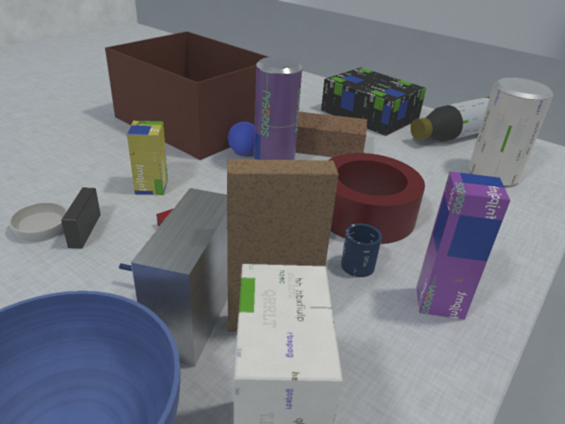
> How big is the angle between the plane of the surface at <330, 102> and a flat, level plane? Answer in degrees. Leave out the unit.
90
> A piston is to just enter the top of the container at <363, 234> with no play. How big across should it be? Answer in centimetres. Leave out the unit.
2.8
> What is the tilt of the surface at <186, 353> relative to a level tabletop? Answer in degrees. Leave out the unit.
90
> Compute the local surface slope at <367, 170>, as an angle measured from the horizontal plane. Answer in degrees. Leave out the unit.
90
